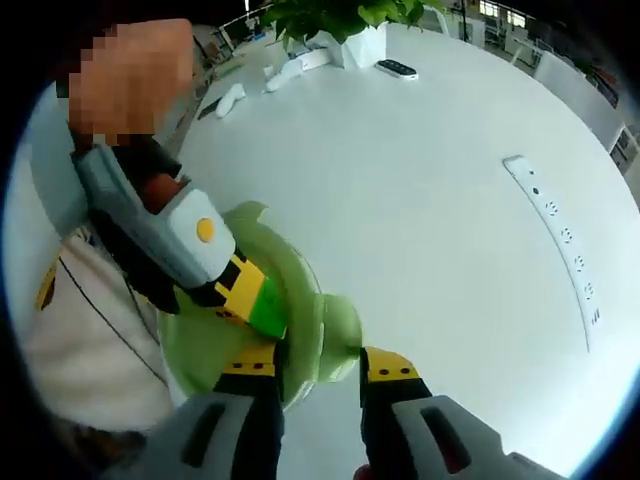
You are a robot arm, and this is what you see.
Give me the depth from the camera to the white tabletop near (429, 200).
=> 0.208 meters
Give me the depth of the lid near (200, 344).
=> 0.133 meters
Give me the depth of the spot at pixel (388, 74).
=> 0.344 meters
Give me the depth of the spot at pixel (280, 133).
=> 0.323 meters
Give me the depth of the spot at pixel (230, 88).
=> 0.428 meters
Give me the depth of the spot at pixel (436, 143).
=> 0.237 meters
